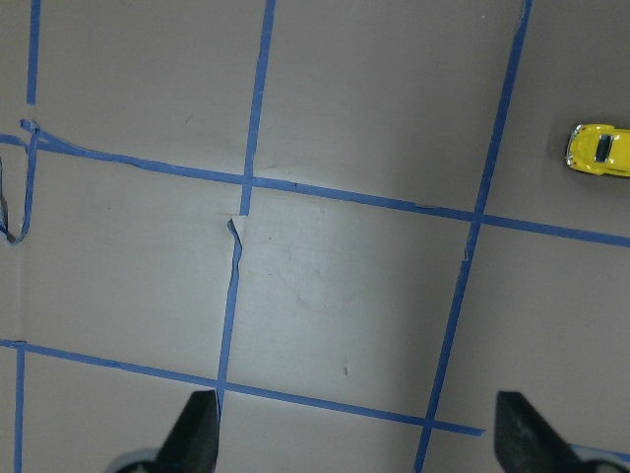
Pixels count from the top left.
What's the camera's distance to the spot at pixel (55,65) in centimetres? Just the number.
47.4
delta depth the spot at pixel (346,409) vs the spot at pixel (579,100) in centimetres? Just the number.
8.0
Quick one: depth of the spot at pixel (356,58) in centimetres? Just the number.
45.0
Compute the depth of the spot at pixel (106,103) in camera coordinates. [centimetres] Just the number.
47.7
